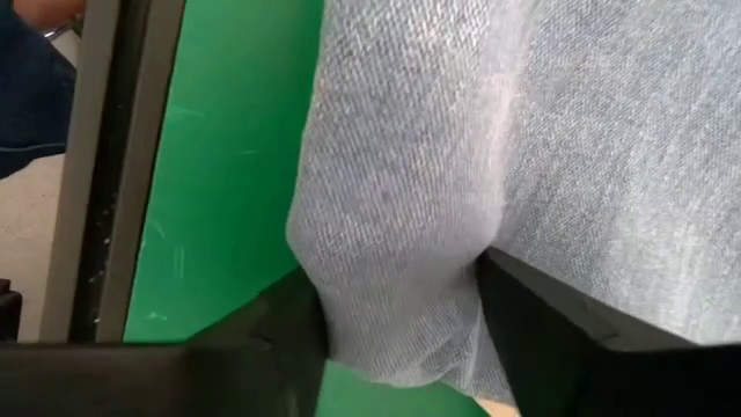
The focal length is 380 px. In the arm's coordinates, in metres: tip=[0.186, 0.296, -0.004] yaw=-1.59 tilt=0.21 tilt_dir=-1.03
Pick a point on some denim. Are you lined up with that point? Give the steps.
Denim: pixel (523, 125)
Going straight down, the gripper lands at: (405, 273)
Offset right in the image: about 0.029 m
Offset up in the image: about 0.042 m
Image right, in the arm's axes = (cos(yaw), sin(yaw)) = (cos(-1.59), sin(-1.59)) = (-0.019, -1.000)
Image up, in the arm's axes = (-sin(yaw), cos(yaw)) = (1.000, -0.019)
Move = offset right * image right + offset up * image up = 0.029 * (-0.019, -1.000) + 0.042 * (1.000, -0.019) = (0.041, -0.030) m
Target = tip + move = (0.186, 0.296) + (0.041, -0.030) = (0.227, 0.266) m
Length of the move = sqrt(0.041^2 + (-0.030)^2) = 0.051 m
Lined up (within 0.02 m)? 0.051 >= 0.02, so no
